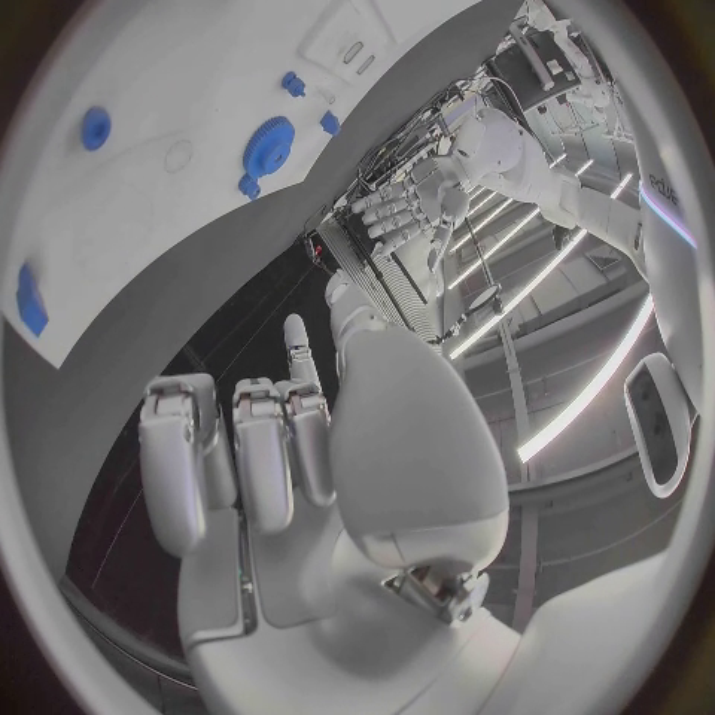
What is the distance between the surface at column 225, row 242 and the gear at pixel column 270, row 146, measured point to point? I need it in mm. Leave out the unit.
154

When you look at this picture and think about how far things are from the camera, which would you say is nearer, the gear at pixel column 270, row 146 or the surface at column 361, row 180?
gear at pixel column 270, row 146

is the surface at column 225, row 242 further away than 600 millimeters from cam
(Y/N)
N

